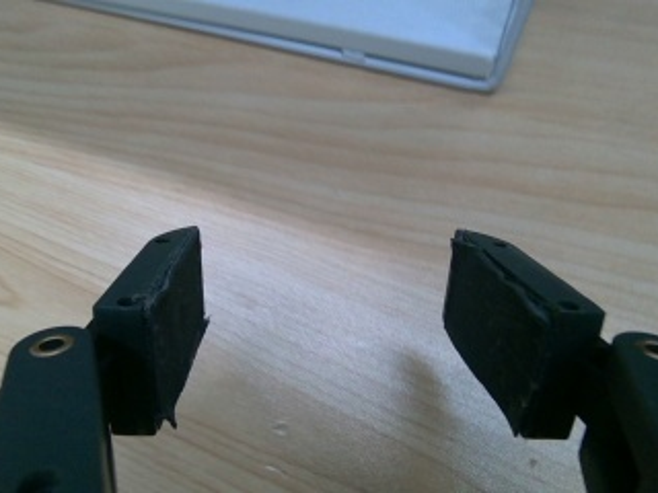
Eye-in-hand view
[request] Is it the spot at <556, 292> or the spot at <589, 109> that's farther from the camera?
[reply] The spot at <589, 109>.
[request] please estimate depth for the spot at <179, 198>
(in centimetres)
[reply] 14.9 centimeters.
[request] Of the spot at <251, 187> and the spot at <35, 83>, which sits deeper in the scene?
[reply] The spot at <35, 83>.
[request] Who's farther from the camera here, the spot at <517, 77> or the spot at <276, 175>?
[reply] The spot at <517, 77>.
